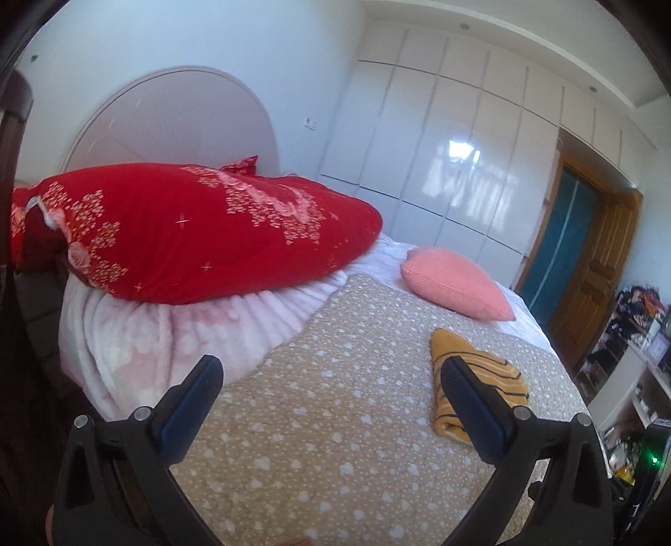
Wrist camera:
[INFO] sensor-to-pixel x=266, y=141 distance: 1480 mm
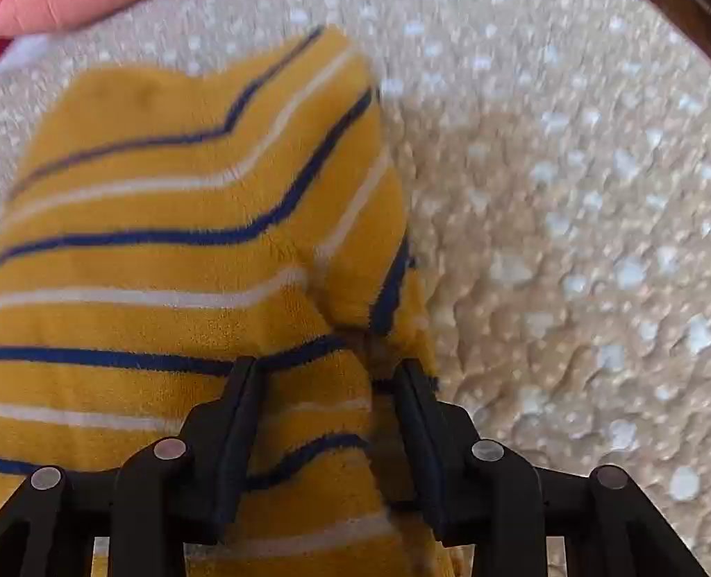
[INFO] sensor-to-pixel x=607, y=442 distance: 134 mm
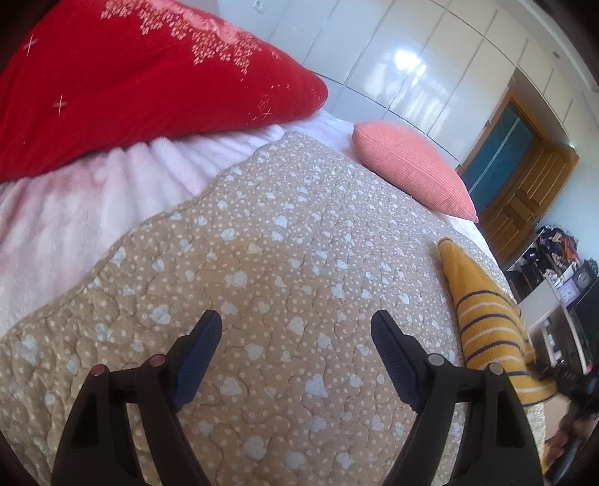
[INFO] sensor-to-pixel x=321, y=103 distance: 749 mm
